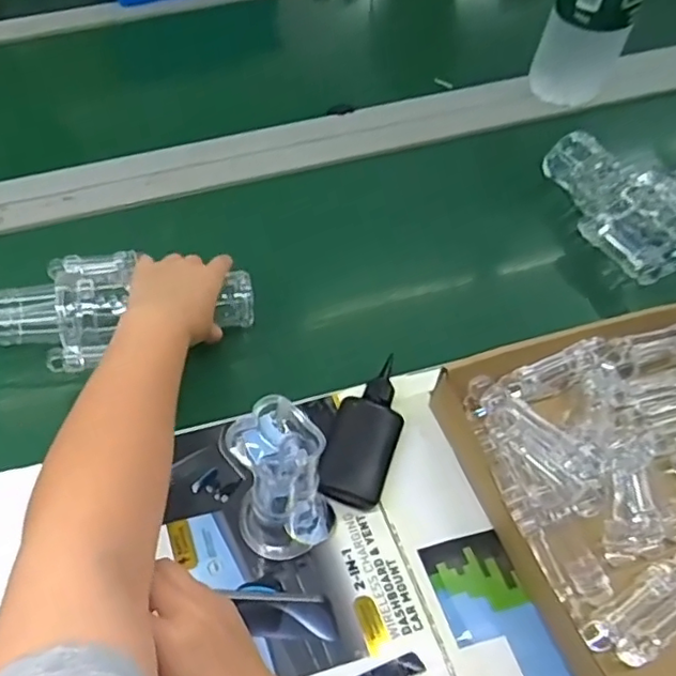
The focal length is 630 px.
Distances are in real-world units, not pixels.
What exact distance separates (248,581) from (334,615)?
0.069 m

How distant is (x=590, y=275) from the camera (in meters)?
0.726

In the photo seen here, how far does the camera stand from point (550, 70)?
0.883 meters

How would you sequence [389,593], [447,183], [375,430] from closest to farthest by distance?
1. [389,593]
2. [375,430]
3. [447,183]

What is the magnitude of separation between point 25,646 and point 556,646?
37.6 cm

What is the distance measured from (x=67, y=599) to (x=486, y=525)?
0.348 metres

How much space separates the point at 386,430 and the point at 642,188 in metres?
0.393

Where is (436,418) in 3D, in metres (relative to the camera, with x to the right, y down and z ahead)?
(0.083, 0.075, 0.564)

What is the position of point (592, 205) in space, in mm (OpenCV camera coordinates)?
(262, -133, 742)

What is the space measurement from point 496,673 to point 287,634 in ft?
0.494

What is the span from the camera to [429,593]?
1.555ft

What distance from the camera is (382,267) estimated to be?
1.233 meters

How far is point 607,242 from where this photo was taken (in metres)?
0.700

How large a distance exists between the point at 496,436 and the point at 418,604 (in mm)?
147

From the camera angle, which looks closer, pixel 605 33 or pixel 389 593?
pixel 389 593

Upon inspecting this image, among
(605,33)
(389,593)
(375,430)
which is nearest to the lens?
(389,593)

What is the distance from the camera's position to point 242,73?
1.158 meters

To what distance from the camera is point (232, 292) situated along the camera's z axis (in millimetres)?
580

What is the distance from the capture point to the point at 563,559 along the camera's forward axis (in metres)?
0.484

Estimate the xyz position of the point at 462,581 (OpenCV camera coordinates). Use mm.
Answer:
(93, 189, 481)

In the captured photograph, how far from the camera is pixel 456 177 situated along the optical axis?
105.8cm

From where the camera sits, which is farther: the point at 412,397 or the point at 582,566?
the point at 412,397
